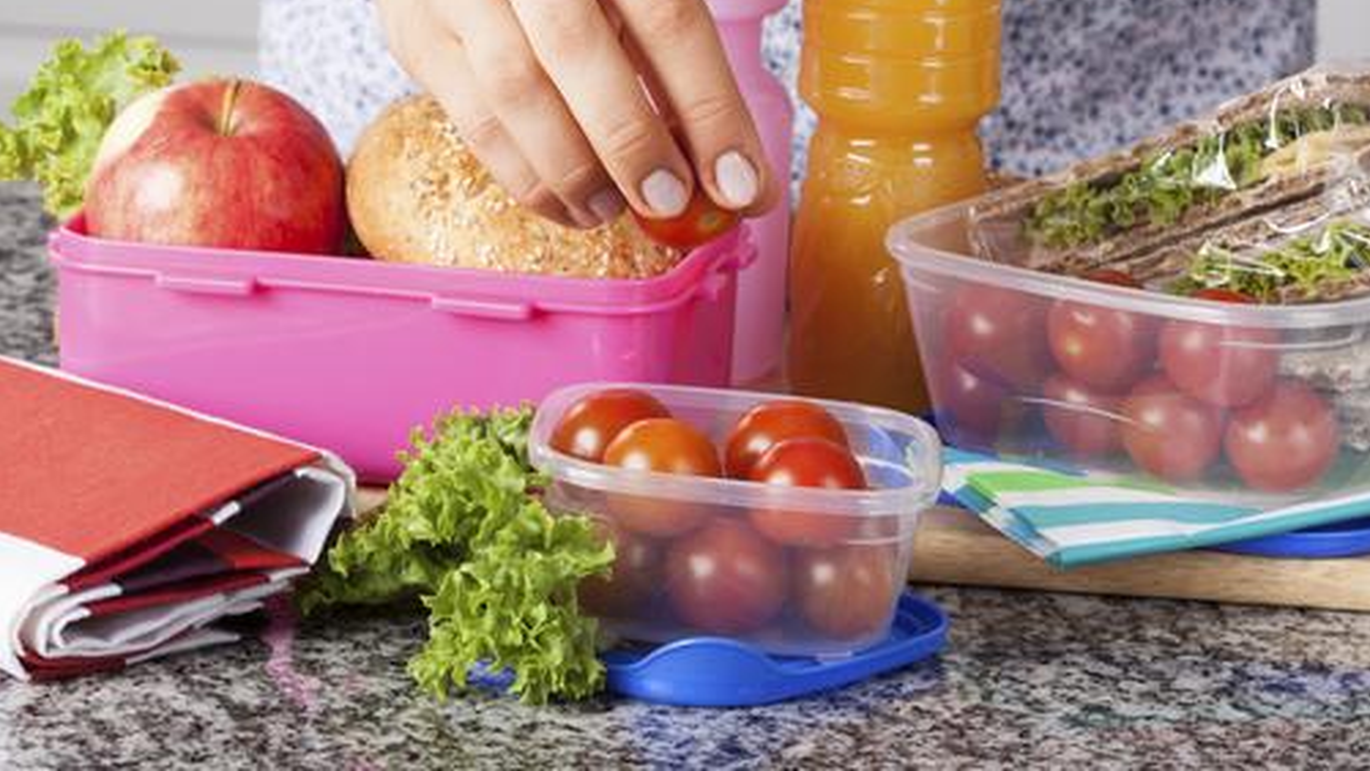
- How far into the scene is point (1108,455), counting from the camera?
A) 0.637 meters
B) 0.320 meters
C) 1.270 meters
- C
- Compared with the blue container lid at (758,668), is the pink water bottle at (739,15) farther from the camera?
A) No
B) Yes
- B
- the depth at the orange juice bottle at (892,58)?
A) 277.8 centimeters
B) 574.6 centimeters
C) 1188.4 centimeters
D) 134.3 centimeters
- D
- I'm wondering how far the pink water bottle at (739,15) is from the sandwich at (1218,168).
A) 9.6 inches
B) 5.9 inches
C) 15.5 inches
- B
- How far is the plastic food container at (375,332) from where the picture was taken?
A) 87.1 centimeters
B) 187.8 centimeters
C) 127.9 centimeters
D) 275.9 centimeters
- C
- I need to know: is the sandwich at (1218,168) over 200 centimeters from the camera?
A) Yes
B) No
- B
